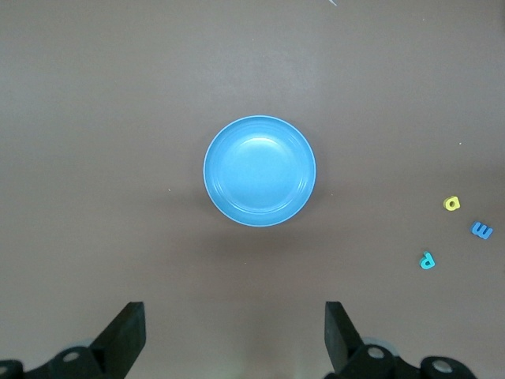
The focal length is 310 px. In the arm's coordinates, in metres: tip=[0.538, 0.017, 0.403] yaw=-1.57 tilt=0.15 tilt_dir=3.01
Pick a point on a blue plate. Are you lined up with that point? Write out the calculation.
Blue plate: at (260, 161)
Where the gripper would land: (253, 174)
Error right in the picture: about 0.013 m
Error up in the picture: about 0.024 m
Picture right, in the arm's axes = (cos(yaw), sin(yaw)) = (cos(-1.57), sin(-1.57)) = (0.001, -1.000)
Picture up, in the arm's axes = (-sin(yaw), cos(yaw)) = (1.000, 0.001)
Move = error right * picture right + error up * picture up = 0.013 * (0.001, -1.000) + 0.024 * (1.000, 0.001) = (0.024, -0.013) m
Target = tip + move = (0.538, 0.017) + (0.024, -0.013) = (0.562, 0.004) m
Length of the move = sqrt(0.024^2 + (-0.013)^2) = 0.027 m
Lined up (within 0.02 m)? 0.027 >= 0.02, so no
